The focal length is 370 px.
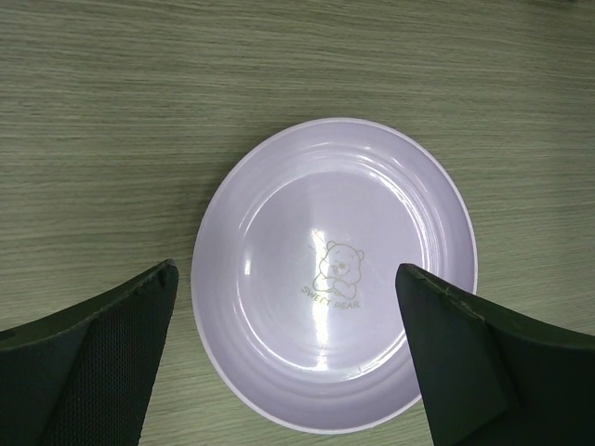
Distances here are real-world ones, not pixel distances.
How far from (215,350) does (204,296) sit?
0.032 m

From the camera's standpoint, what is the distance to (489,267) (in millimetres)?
304

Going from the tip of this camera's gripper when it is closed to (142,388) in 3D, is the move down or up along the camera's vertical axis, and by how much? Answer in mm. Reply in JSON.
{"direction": "down", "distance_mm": 34}

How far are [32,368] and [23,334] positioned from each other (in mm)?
16

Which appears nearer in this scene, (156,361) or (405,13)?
(156,361)

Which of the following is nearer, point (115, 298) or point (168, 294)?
point (115, 298)

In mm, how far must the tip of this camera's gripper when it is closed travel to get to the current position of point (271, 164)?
98

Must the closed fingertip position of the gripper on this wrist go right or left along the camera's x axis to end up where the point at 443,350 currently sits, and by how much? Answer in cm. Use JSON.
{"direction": "right", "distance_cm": 4.6}

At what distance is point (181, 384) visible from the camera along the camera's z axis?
0.767 ft

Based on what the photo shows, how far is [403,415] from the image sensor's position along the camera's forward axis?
0.280 metres

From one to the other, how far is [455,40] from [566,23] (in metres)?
0.126

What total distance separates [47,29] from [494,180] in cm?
33.6

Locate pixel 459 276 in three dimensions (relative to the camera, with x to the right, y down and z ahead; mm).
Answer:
(117, 37, 265)

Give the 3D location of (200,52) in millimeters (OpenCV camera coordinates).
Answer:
(-64, -113, 238)

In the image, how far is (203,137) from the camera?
9.39 inches

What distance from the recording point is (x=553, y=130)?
32.5 centimetres

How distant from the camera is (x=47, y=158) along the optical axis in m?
0.213

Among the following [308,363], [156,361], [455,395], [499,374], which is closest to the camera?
[499,374]

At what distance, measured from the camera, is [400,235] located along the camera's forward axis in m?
0.264

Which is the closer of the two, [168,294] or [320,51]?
[168,294]

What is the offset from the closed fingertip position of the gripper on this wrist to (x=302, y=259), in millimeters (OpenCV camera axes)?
(6, 5, 99)

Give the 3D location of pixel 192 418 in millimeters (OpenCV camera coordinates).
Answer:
(-69, 126, 236)

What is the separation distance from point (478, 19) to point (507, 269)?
0.213 metres

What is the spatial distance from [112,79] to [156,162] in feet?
0.186

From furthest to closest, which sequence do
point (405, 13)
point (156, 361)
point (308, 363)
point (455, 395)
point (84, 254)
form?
point (405, 13), point (308, 363), point (84, 254), point (156, 361), point (455, 395)

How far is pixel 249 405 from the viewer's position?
211mm

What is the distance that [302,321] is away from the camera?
0.807 ft
